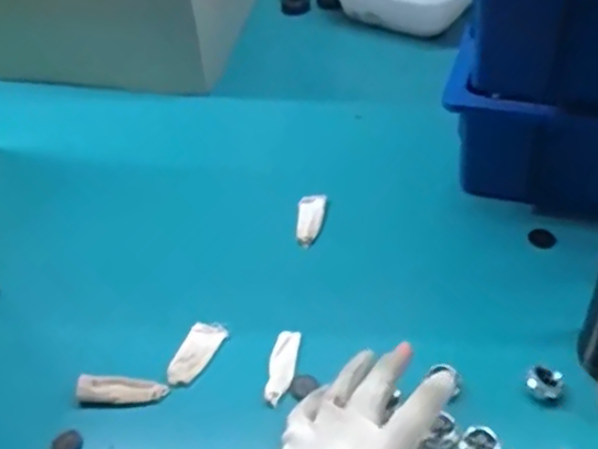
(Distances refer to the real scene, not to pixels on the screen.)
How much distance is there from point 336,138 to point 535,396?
1.102 feet

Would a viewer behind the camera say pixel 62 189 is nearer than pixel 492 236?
No

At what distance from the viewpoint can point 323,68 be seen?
85.3cm

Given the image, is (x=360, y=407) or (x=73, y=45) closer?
(x=360, y=407)

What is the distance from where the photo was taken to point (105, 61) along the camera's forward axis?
840mm

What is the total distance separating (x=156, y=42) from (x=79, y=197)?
20.9cm

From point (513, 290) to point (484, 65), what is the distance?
0.182m

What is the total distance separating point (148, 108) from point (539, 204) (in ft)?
1.427

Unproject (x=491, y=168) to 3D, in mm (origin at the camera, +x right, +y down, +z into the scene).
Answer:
(170, -49, 648)

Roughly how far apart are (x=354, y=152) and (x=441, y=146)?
0.089m

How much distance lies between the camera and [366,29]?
0.924 metres

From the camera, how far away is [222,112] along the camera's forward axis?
78.5 centimetres

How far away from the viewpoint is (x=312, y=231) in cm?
65.4

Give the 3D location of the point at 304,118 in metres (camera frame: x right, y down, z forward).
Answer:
(0.006, -0.111, 0.768)

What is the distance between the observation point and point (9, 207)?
2.337 feet

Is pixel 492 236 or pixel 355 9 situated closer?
pixel 492 236

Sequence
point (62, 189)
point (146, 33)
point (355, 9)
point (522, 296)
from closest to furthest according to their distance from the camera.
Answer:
point (522, 296) → point (62, 189) → point (146, 33) → point (355, 9)

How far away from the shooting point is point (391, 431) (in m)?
0.441

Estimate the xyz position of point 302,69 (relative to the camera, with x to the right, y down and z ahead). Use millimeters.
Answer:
(4, -181, 852)

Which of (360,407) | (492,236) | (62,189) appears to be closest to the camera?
(360,407)

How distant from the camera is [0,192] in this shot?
72.8 cm

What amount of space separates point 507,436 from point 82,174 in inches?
19.10

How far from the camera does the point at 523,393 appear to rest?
522 millimetres
